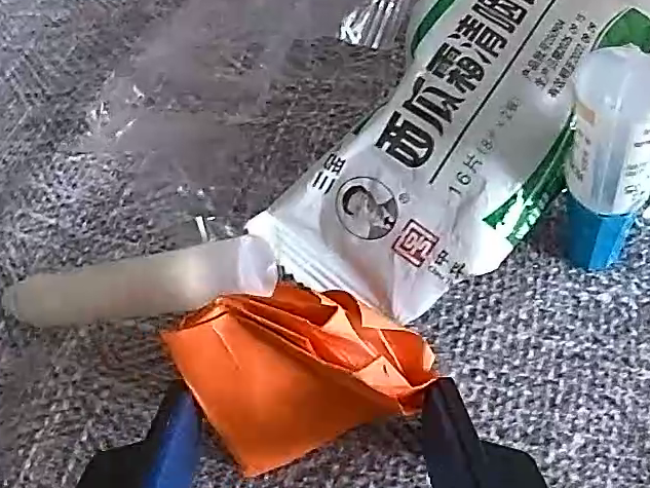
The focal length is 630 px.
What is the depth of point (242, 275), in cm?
13.0
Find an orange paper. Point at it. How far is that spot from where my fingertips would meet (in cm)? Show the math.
Where the fingertips would meet: at (312, 418), depth ≈ 12.9 cm
Orange paper: at (293, 367), depth ≈ 11.6 cm
Ahead = object depth - fingertip depth = 11.6 - 12.9 = -1.3 cm
Right of the fingertips ≈ -0.4 cm
Down from the fingertips ≈ -1.4 cm
Straight-line distance = sqrt(ahead^2 + right^2 + down^2) = sqrt((-1.3)^2 + (-0.4)^2 + (-1.4)^2) = 2.0 cm
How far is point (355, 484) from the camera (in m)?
0.12
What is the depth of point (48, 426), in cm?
13.8
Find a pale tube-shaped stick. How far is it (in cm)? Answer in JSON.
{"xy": [184, 278], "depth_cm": 13.2}
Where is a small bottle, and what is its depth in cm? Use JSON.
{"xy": [623, 94], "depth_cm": 10.1}
